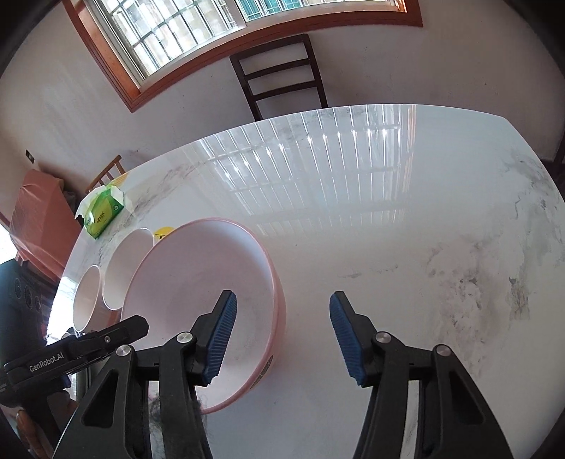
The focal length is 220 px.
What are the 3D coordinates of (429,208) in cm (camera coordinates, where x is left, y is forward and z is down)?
(-16.4, 19.9, -3.5)

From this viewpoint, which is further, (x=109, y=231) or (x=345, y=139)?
(x=109, y=231)

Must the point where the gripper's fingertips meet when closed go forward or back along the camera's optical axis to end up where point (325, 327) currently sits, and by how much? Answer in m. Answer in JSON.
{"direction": "forward", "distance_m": 0.047}

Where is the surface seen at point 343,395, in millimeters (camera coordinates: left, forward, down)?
(-51, 139, 127)

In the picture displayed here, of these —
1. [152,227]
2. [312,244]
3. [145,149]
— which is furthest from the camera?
[145,149]

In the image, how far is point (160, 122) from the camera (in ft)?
3.190

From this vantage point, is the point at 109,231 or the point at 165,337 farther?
the point at 109,231

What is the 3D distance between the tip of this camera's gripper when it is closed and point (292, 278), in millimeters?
83

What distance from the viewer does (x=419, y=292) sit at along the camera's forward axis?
0.533ft

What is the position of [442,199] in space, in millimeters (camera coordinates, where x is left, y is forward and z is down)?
(-186, 199, -47)

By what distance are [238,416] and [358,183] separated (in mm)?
287

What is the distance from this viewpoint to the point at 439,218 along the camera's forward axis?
0.189 m

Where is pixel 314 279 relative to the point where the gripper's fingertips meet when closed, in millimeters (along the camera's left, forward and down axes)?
(-30, 75, 2)

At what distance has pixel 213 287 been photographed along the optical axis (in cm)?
18.9

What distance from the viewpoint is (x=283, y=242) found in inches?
9.39

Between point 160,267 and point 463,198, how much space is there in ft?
1.110

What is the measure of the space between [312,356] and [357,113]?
0.392 m

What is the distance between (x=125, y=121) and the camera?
3.066ft

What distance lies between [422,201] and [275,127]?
304 millimetres

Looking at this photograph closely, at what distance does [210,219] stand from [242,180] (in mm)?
174

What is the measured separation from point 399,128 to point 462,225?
0.198 m

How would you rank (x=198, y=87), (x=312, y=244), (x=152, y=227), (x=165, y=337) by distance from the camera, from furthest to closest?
(x=198, y=87) > (x=152, y=227) > (x=312, y=244) > (x=165, y=337)

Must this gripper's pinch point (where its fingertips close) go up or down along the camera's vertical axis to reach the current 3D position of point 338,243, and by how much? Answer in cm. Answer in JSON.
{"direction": "up", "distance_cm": 3.3}

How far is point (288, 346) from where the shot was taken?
0.580 ft

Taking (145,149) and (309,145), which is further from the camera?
(145,149)

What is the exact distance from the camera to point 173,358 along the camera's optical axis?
0.063 meters

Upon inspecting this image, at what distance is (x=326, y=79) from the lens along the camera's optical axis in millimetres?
743
